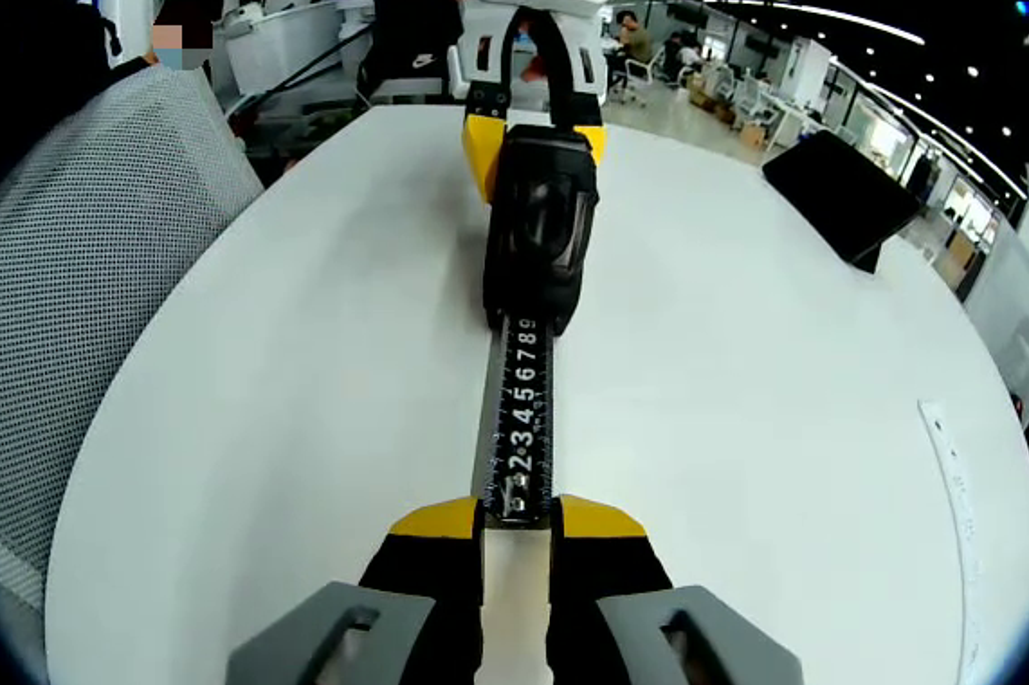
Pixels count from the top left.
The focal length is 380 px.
- I'd like to know the width of the tape measure @ x=519, y=485. Give it in cm. Answer in a sentence.
- The tape measure @ x=519, y=485 is approximately 2.1 centimetres in width.
- What's the depth to the tape measure @ x=519, y=485, in cm? Answer in a sentence.
- The estimated depth of the tape measure @ x=519, y=485 from the camera is 11.9 centimetres.
